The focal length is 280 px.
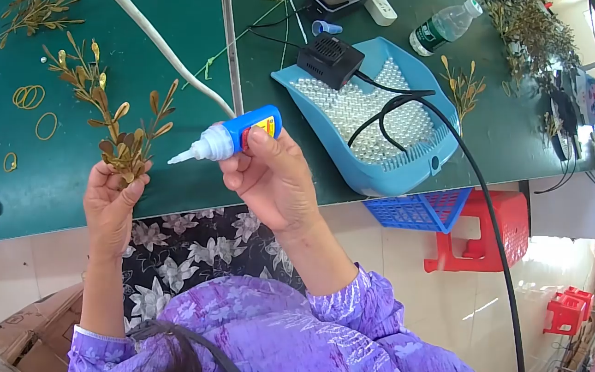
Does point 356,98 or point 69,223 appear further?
point 356,98

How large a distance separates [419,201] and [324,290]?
76.4 cm

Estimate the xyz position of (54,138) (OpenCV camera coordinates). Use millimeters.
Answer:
(-343, -80, 291)

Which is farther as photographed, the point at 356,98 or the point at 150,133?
the point at 356,98

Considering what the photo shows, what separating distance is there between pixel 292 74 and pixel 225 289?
336 millimetres

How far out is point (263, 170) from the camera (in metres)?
0.27

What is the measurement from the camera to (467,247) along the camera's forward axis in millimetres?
1590

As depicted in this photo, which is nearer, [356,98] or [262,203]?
[262,203]

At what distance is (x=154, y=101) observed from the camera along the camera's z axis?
243 millimetres

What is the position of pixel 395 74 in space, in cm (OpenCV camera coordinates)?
(18.0, -20.3, 46.8)

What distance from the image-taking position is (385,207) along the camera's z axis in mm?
1208

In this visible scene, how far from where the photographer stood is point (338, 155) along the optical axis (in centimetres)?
37.2

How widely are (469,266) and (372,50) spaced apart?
127.6 cm

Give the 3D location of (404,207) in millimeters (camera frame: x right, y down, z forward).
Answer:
(427, 77, 1071)

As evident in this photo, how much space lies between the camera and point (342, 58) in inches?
14.91

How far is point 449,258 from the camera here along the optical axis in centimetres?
134.5

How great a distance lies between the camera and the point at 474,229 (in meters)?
1.51

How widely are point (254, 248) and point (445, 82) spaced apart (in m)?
0.52

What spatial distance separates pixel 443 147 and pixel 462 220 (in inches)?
57.72

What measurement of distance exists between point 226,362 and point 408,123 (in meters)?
0.43

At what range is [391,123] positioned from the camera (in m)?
0.43
